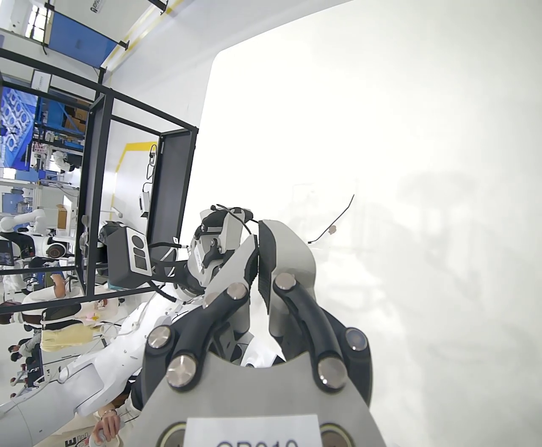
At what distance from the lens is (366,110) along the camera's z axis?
28.1 centimetres

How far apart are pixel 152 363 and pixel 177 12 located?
357.8cm

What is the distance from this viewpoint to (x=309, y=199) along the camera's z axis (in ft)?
1.09

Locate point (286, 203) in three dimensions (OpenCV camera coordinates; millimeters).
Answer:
(42, -26, 363)

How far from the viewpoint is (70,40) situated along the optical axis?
3022mm

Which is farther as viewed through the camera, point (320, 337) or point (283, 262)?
point (283, 262)

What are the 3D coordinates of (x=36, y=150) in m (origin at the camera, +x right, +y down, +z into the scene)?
(-3.507, -1.070, 2.968)

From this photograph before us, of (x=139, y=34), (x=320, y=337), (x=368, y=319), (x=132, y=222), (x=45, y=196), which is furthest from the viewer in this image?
(x=139, y=34)

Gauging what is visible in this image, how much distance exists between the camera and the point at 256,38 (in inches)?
17.61

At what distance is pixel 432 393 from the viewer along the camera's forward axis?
0.21m

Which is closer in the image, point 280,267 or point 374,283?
point 280,267

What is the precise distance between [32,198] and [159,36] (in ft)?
9.40

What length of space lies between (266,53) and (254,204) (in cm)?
32.6

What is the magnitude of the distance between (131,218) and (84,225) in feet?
6.23

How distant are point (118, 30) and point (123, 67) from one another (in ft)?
1.80

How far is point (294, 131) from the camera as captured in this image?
360mm

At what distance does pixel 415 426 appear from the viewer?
218mm

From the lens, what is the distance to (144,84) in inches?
105.00

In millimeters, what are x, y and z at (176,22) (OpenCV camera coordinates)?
(-1014, -2364, 2291)

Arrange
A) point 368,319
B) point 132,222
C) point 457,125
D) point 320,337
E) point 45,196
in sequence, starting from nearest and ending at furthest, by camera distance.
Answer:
point 320,337, point 457,125, point 368,319, point 132,222, point 45,196

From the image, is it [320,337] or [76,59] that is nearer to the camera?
[320,337]

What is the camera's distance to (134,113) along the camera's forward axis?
8.996 feet

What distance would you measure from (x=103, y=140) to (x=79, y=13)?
3.96 meters
